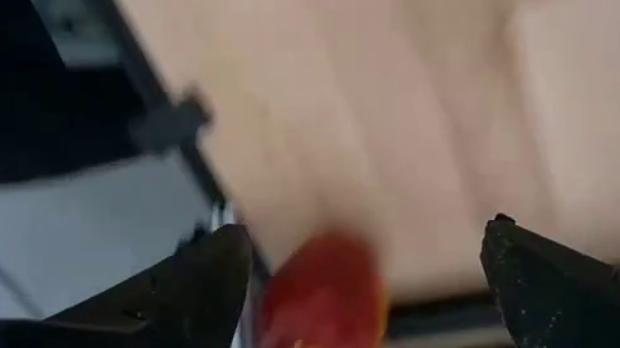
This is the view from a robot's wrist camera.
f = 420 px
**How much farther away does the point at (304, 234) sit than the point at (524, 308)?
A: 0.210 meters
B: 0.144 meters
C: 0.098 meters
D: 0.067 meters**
A

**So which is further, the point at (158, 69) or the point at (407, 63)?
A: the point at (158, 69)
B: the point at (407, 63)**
A

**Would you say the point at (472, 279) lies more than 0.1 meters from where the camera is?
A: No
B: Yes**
B

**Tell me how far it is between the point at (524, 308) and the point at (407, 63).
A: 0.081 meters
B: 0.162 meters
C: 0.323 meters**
B

